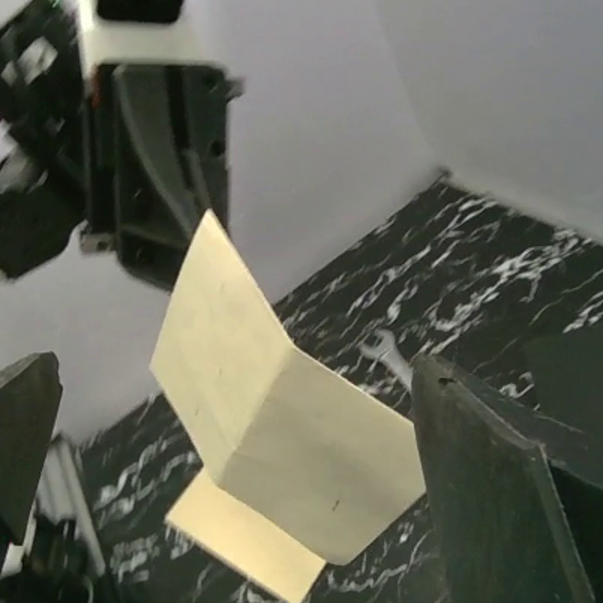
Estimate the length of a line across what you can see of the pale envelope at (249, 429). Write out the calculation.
Actual span ~ 13.0 cm
Edges: (159, 336), (363, 548)
Apparent span = sqrt((363 - 159)**2 + (548 - 336)**2) = 294 px
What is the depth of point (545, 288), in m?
0.777
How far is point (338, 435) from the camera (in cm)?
24.4
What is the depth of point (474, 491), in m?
0.104
